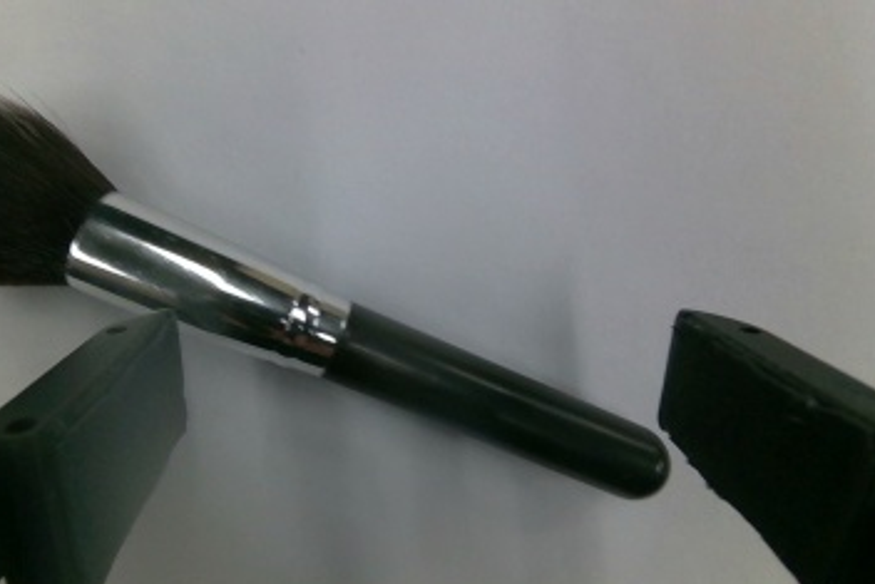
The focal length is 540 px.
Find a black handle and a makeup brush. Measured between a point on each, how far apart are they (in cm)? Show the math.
Black handle: at (398, 366), depth ≈ 10.9 cm
Makeup brush: at (11, 217), depth ≈ 9.3 cm
Offset in the image plane ≈ 7.4 cm
Depth offset = 10.9 − 9.3 = 1.6 cm
Total distance = √(offset in the image plane² + depth offset²) = √(7.4² + 1.6²) = 7.6 cm
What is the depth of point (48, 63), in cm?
11.4
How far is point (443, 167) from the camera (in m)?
0.122
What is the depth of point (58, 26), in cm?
11.4
